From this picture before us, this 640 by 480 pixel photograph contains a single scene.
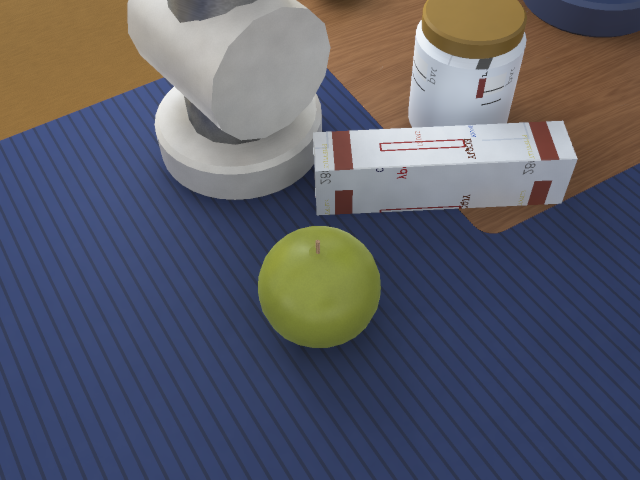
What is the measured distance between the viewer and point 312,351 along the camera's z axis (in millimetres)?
459

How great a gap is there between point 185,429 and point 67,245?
17.4cm

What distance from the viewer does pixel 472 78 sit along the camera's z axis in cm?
50.6

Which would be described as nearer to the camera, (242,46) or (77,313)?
(242,46)

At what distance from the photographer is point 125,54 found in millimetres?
1020

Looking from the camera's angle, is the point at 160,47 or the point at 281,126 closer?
the point at 160,47

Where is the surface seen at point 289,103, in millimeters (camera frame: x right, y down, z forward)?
(-21, -96, 503)

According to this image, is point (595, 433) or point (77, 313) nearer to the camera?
point (595, 433)

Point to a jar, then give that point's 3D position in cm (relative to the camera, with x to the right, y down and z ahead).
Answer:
[466,62], at (10.2, -12.4, 50.0)

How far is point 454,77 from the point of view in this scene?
1.670 ft

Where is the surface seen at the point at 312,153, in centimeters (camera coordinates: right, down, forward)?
(-0.6, -6.6, 54.7)

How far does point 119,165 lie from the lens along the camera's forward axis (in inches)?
22.32

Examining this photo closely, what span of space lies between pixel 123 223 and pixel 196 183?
6.1 cm

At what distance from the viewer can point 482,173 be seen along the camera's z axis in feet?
1.645

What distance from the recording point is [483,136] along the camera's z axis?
1.670 ft

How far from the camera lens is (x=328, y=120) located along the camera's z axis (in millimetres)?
595

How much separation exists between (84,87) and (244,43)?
25.73 inches

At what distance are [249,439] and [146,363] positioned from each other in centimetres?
8.6
